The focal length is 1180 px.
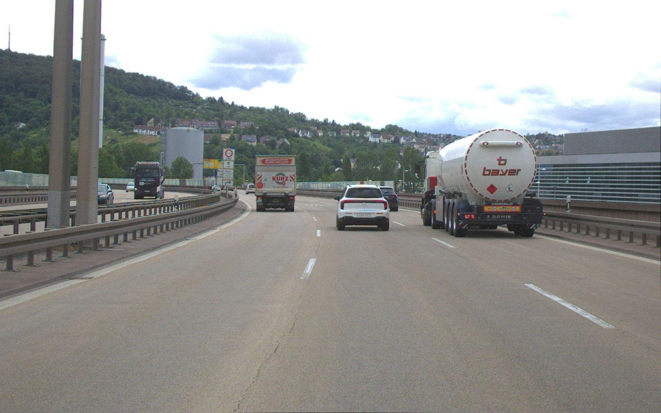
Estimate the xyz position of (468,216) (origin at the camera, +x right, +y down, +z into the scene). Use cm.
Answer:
(443, 45, 3720)

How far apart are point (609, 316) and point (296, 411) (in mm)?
7097

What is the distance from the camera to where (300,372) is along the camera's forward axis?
968 cm

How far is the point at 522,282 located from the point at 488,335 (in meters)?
7.24

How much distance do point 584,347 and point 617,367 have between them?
50.8 inches

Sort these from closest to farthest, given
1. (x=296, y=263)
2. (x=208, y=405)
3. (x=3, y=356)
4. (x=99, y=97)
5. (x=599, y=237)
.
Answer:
1. (x=208, y=405)
2. (x=3, y=356)
3. (x=296, y=263)
4. (x=99, y=97)
5. (x=599, y=237)

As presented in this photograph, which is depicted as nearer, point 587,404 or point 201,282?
point 587,404

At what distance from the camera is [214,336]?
12051 mm

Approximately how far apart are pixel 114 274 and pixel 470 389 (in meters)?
12.4

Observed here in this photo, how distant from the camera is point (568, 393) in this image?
8774 mm

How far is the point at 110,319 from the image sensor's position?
534 inches

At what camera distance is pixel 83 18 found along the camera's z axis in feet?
88.1

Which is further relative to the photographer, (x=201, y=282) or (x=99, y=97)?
(x=99, y=97)

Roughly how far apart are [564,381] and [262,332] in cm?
397

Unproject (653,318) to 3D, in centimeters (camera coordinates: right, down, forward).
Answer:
(386, 137, 1398)

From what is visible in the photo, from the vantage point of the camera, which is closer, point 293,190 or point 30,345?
point 30,345

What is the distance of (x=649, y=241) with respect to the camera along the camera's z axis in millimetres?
31940

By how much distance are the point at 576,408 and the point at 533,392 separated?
0.71 metres

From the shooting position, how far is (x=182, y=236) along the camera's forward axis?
3390 cm

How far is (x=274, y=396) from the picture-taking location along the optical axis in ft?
28.1

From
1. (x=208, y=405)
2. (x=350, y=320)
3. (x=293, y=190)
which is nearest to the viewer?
(x=208, y=405)

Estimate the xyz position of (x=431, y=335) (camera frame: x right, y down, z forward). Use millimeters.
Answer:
(1071, 1363, 12195)

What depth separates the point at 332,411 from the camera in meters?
8.04
